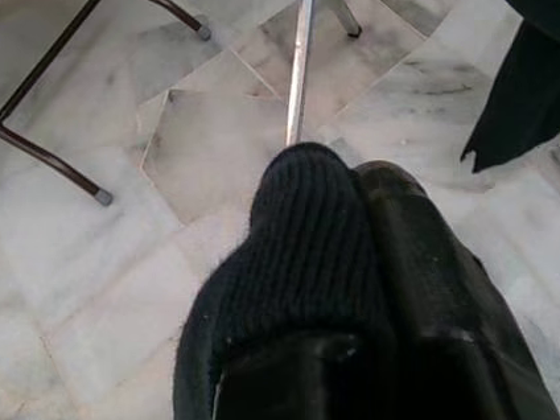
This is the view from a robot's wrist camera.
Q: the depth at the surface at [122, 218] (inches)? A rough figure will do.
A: 36
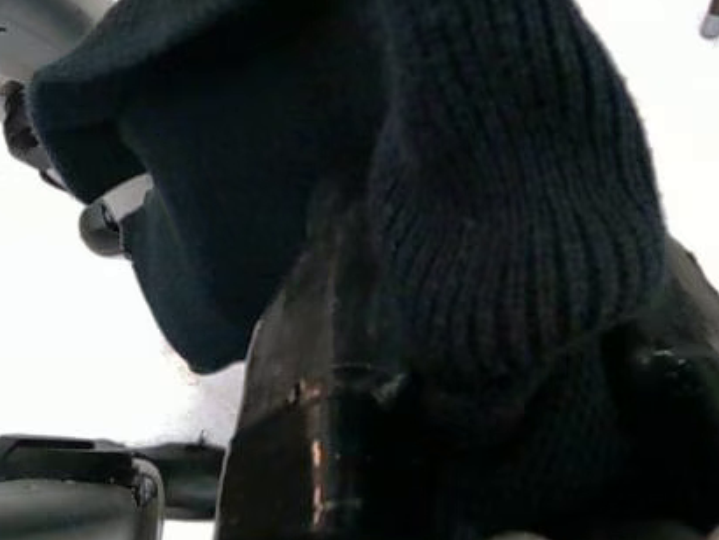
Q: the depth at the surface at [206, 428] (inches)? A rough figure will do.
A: 28
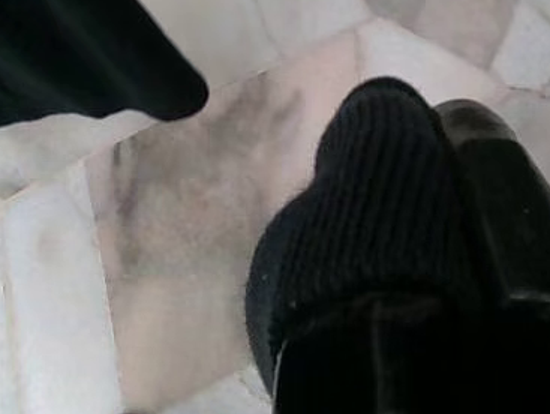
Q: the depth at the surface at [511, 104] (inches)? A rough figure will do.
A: 26
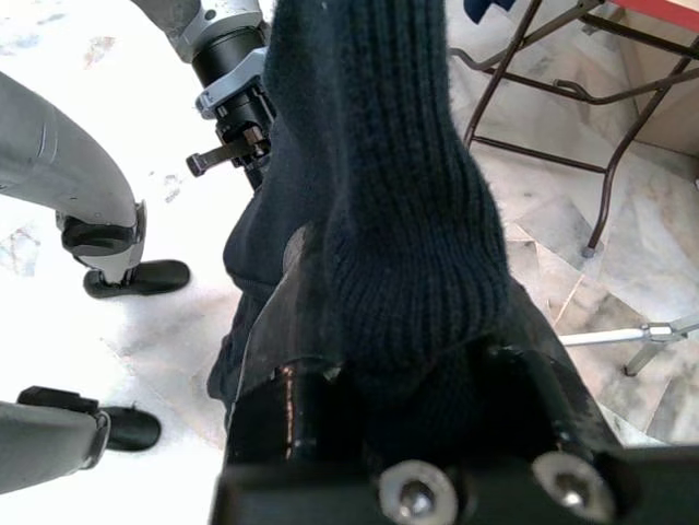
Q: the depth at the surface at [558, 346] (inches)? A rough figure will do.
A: 3
